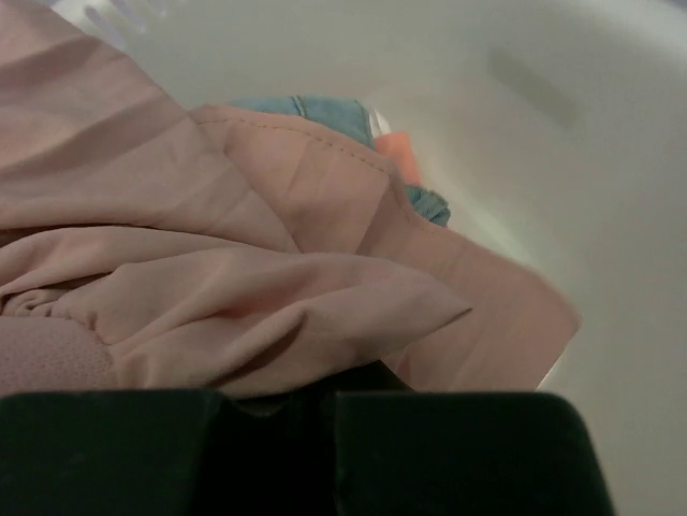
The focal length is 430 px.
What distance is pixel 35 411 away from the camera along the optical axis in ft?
0.110

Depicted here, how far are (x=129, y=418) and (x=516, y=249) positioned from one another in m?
0.224

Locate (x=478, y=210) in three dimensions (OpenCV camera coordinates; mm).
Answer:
(74, -28, 235)

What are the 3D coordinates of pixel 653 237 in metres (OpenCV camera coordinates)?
(0.153, -0.012, 0.208)

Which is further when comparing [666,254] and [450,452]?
[666,254]

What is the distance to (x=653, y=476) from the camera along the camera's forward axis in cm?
19.0

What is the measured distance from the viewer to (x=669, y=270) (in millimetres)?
209

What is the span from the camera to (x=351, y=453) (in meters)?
0.031

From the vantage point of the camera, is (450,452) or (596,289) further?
(596,289)

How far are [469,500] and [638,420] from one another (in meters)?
0.220

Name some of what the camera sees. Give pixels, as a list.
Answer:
- blue garment (311,108)

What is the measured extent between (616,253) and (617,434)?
8.8 centimetres

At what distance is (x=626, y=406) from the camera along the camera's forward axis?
200mm

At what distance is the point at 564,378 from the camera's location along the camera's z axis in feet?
0.690

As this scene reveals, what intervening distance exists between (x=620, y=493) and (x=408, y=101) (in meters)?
0.218

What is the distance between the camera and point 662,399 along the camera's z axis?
19.7 centimetres

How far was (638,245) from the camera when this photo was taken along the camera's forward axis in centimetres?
21.0

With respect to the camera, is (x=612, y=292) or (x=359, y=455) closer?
(x=359, y=455)
